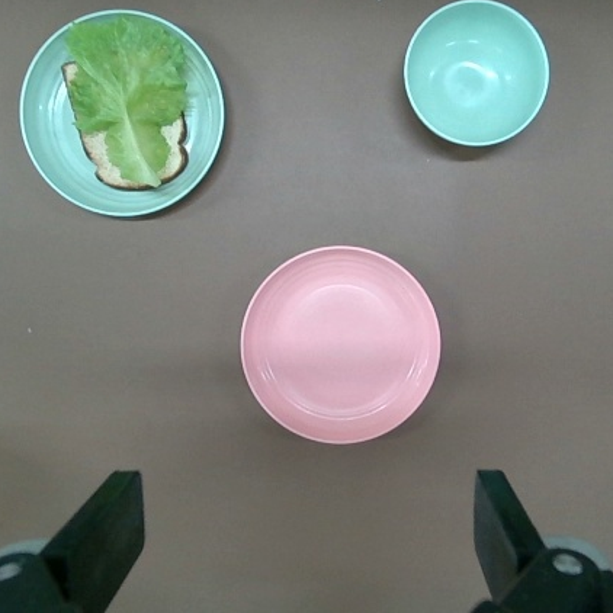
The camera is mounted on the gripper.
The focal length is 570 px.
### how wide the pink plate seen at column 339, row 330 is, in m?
0.195 m

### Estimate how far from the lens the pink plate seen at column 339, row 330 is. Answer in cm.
57.5 cm

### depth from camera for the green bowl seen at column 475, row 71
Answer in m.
0.556 m

